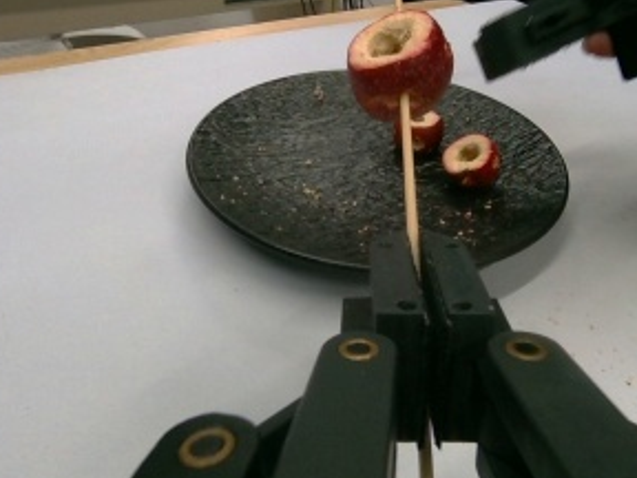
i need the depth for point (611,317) Around 0.202 m
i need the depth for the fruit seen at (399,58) Around 0.159 m
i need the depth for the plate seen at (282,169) Around 0.271 m
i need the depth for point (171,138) Around 0.317 m
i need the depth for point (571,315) Around 0.204 m
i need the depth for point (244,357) Around 0.189 m
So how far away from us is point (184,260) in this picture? Around 0.231 m
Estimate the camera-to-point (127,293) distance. Around 0.215 m
